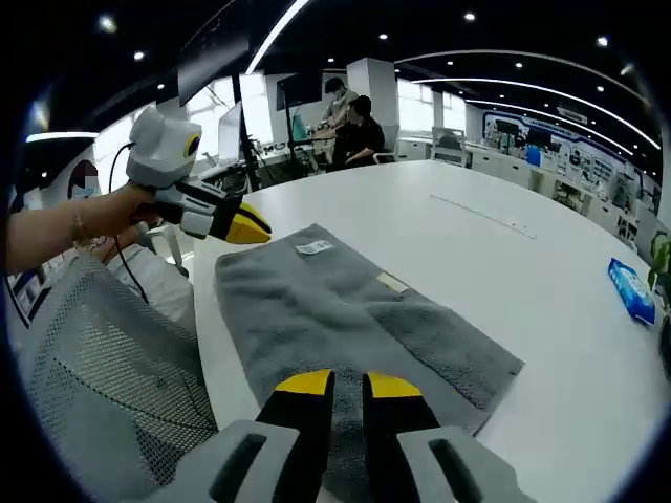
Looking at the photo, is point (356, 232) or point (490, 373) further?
point (356, 232)

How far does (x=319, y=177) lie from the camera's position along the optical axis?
2.537 feet

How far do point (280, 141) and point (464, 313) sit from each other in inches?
167.77

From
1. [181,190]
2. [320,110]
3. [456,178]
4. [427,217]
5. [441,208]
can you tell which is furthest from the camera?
[320,110]

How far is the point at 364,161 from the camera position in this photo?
1.998 metres

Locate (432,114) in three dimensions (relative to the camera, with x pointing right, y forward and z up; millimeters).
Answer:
(2356, 4503, 4030)

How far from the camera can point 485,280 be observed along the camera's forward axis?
24.6 centimetres

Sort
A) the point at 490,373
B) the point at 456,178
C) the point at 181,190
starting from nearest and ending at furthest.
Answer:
the point at 490,373 → the point at 181,190 → the point at 456,178

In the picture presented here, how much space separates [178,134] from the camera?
0.437 feet

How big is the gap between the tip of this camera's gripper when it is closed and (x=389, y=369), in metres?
0.050

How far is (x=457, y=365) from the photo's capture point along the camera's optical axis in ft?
0.504

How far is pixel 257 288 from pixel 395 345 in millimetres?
175

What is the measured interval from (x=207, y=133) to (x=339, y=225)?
3.821 meters

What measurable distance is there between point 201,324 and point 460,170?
3.668ft

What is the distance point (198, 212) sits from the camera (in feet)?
0.548

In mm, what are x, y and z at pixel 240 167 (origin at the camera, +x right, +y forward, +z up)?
(-372, 681, 360)

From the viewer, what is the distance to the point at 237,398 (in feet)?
0.477

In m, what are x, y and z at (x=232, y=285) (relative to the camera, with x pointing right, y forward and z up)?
(-0.147, 0.266, -0.025)

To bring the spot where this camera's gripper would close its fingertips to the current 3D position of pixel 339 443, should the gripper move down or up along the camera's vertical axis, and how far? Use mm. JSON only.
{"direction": "down", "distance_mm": 61}

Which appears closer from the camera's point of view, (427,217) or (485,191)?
(427,217)

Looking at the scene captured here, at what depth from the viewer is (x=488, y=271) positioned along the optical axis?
0.853ft

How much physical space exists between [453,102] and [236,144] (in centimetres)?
688.4

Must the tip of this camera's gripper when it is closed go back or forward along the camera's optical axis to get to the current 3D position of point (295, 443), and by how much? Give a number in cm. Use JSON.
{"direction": "back", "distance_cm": 8.2}

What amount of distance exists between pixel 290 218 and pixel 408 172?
0.571 metres

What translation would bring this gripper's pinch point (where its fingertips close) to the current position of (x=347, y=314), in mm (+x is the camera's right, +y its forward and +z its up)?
(-7, 85, 8)

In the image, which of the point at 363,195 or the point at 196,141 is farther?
the point at 363,195

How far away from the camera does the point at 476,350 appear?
16.4 centimetres
